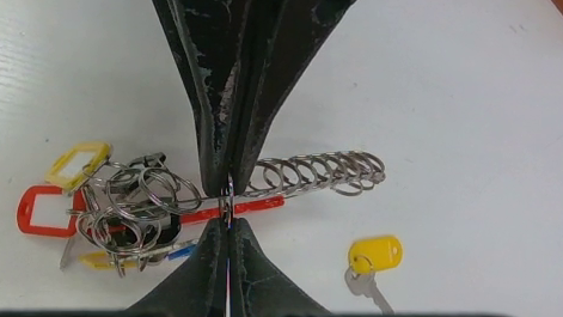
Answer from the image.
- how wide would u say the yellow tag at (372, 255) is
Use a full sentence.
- The breadth of the yellow tag at (372, 255) is about 22 millimetres.
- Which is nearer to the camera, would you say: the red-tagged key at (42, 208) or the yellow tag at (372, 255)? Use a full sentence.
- Depth-wise, of the red-tagged key at (42, 208) and the yellow tag at (372, 255), the nearer is the red-tagged key.
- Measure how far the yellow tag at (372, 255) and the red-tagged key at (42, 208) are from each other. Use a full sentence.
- The real-world distance between the yellow tag at (372, 255) and the red-tagged key at (42, 208) is approximately 209 millimetres.
